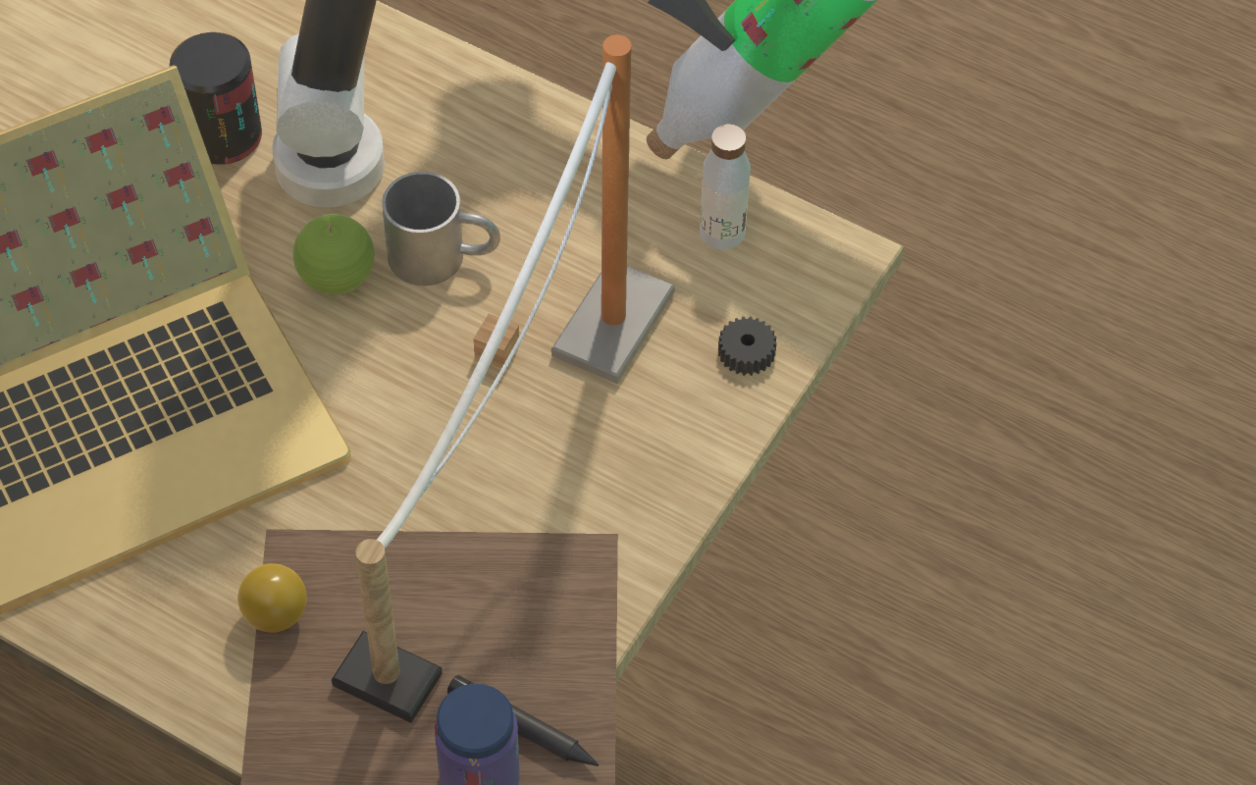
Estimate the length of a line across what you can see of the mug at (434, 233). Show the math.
Physical span ≈ 10.0 cm
Endpoints: (399, 176), (457, 270)
Span in pixels = √((457 − 399)² + (270 − 176)²) = 110 px
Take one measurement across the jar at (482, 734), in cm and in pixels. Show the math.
Physical span ≈ 6.3 cm
Endpoints: (435, 734), (517, 734)
Span in pixels = 517 − 435 = 82 px
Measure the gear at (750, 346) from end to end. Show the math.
Physical span ≈ 5.1 cm
Endpoints: (718, 346), (775, 346)
Span in pixels = 775 − 718 = 57 px
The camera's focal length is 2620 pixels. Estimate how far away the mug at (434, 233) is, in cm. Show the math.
Depth = focal length × physical span / span in pixels = 2620 × 10.0 / 110 = 238.2 cm
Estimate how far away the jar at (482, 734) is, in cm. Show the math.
Depth = focal length × physical span / span in pixels = 2620 × 6.3 / 82 = 201.3 cm
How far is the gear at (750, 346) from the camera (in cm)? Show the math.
Depth = focal length × physical span / span in pixels = 2620 × 5.1 / 57 = 234.4 cm
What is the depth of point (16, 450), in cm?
226.6
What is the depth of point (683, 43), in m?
3.37
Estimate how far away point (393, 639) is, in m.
2.09
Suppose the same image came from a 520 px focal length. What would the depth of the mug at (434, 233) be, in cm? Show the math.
Depth = focal length × physical span / span in pixels = 520 × 10.0 / 110 = 47.3 cm
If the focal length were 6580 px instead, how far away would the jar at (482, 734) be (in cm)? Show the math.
Depth = focal length × physical span / span in pixels = 6580 × 6.3 / 82 = 505.5 cm
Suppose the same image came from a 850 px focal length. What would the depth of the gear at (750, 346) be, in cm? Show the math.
Depth = focal length × physical span / span in pixels = 850 × 5.1 / 57 = 76.1 cm
